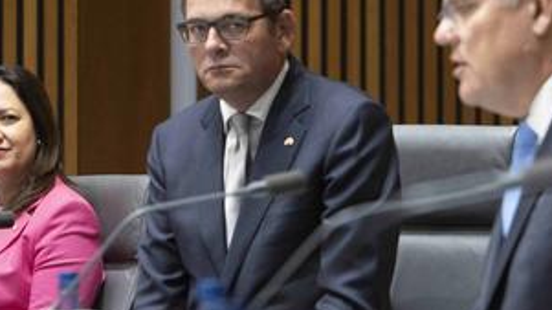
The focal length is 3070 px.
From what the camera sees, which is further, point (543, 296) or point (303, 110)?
point (303, 110)

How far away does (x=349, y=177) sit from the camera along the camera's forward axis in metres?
6.51

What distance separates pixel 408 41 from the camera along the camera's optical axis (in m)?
11.8

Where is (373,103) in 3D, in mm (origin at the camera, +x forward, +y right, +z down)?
(6608, 209, -110)

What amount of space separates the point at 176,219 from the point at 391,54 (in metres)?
5.14

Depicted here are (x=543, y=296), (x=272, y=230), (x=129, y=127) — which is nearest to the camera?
(x=543, y=296)

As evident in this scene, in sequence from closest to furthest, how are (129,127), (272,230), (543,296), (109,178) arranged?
1. (543,296)
2. (272,230)
3. (109,178)
4. (129,127)

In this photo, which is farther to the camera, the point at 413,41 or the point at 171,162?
the point at 413,41

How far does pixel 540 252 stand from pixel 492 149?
7.55ft

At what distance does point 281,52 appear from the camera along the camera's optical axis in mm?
6786

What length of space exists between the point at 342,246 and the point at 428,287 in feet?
1.66

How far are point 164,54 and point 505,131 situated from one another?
15.5 ft

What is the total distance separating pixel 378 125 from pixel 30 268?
4.19ft

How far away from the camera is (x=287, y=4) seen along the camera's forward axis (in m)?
6.87

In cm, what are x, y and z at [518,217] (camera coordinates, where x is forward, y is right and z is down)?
(448, 35, 9)

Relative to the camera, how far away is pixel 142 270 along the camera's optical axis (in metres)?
6.87

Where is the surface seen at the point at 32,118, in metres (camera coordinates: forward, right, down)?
(8.02, -0.63, -0.10)

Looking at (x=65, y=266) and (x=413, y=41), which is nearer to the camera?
(x=65, y=266)

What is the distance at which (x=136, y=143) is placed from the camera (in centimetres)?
1143

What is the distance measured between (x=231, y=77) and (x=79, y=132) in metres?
4.84

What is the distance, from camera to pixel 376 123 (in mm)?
6615

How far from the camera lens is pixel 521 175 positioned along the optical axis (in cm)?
301

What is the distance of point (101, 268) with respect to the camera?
7.58 meters
